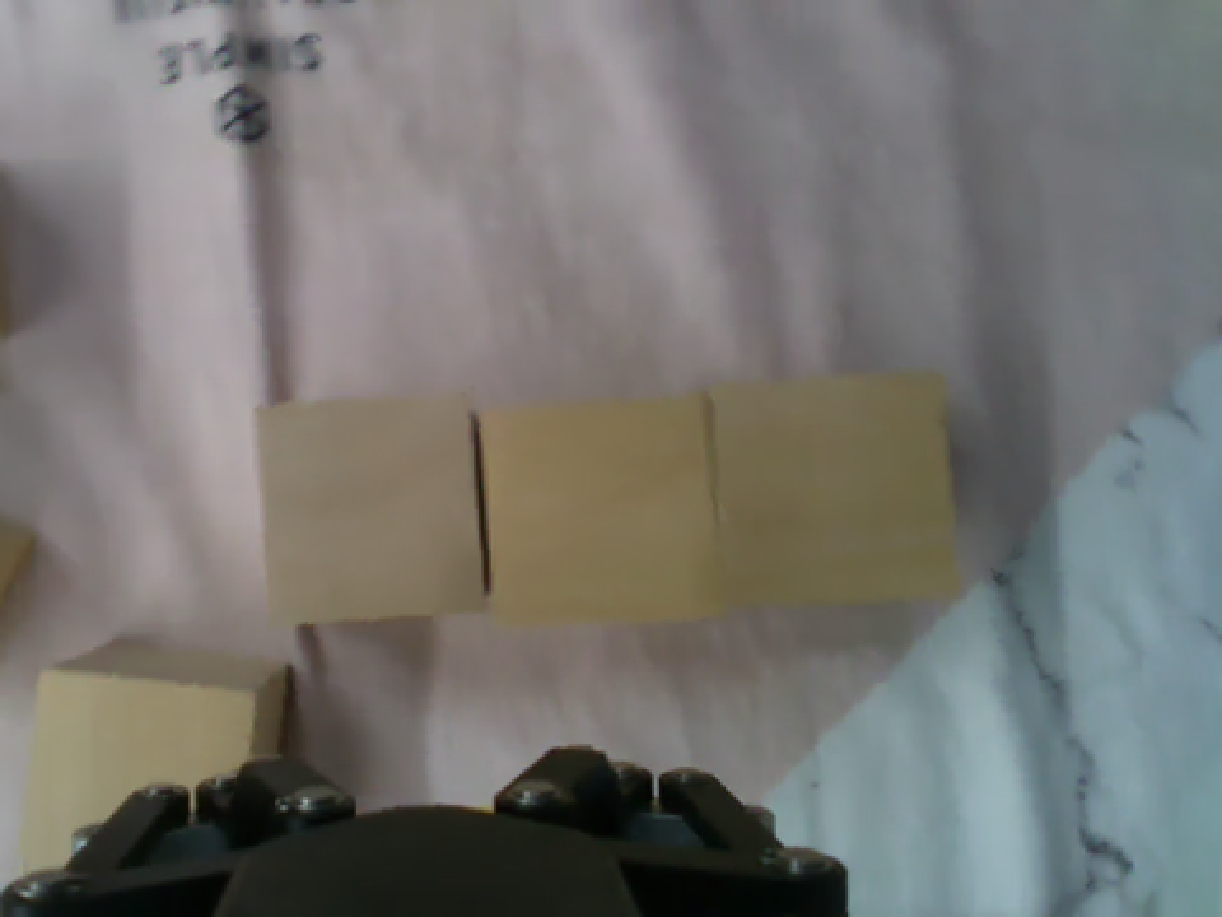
* **width (the light-tan wooden cube at (372,531)):** 5.7 cm
* **camera-to-light-tan wooden cube at (372,531) distance:** 30.7 cm
